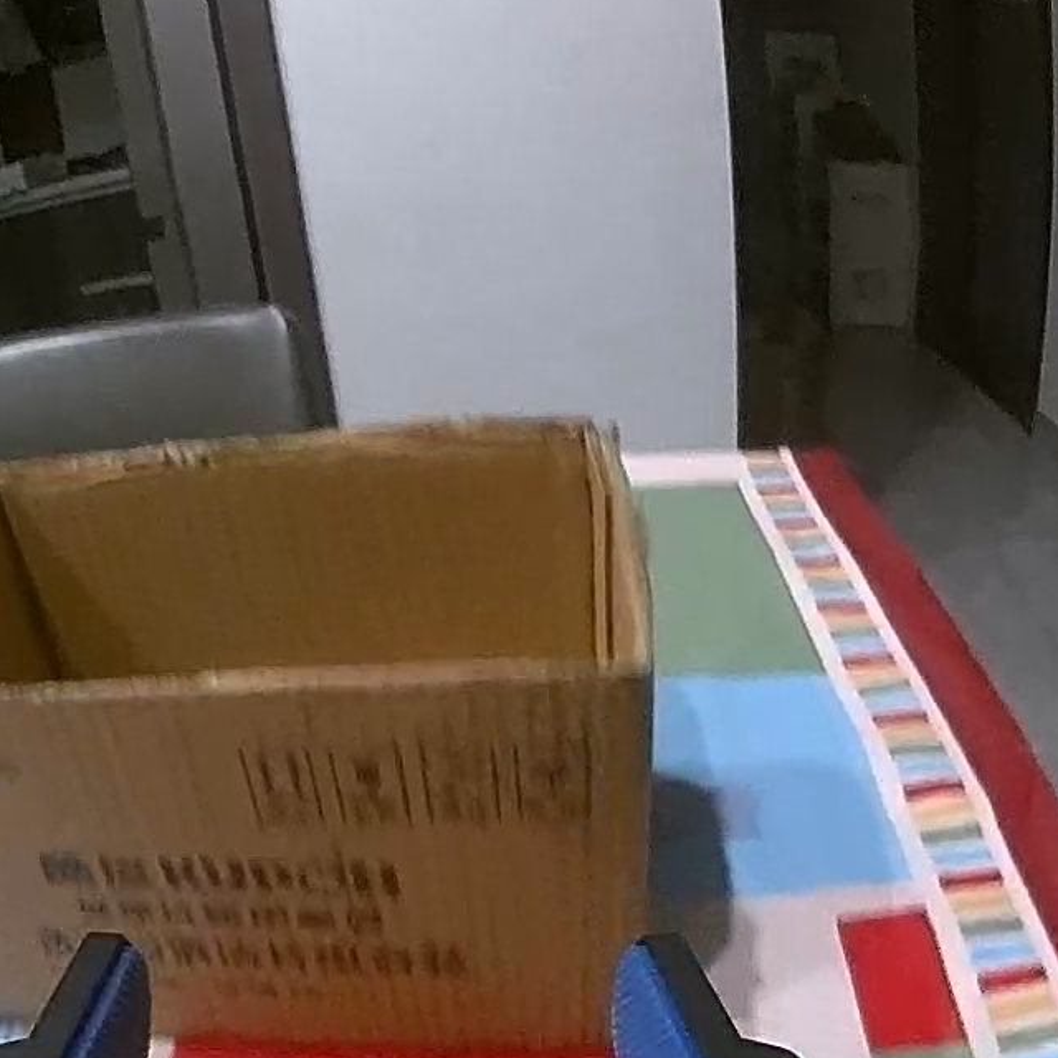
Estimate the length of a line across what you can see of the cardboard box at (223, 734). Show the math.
Physical size ≈ 20.0 cm
Edges: (223, 442), (223, 1034)
Size in the image = 1034 - 442 = 592 px
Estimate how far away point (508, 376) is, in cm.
140.0
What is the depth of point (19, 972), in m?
0.311
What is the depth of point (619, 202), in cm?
123.7
